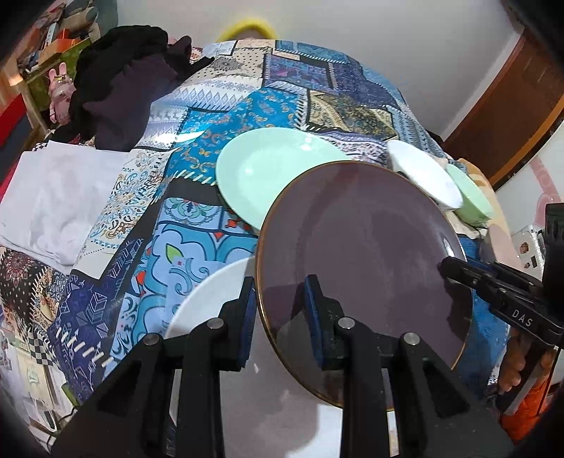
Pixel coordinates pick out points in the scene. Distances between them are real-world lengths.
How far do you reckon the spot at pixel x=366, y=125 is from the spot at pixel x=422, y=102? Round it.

71 inches

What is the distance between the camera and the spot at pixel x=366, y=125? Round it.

14 inches

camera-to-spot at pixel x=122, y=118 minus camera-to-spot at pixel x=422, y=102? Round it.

-44 inches

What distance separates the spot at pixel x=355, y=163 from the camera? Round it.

7 inches

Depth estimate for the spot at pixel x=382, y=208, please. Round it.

7 inches

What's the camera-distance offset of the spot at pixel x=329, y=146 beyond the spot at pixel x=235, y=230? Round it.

4 inches

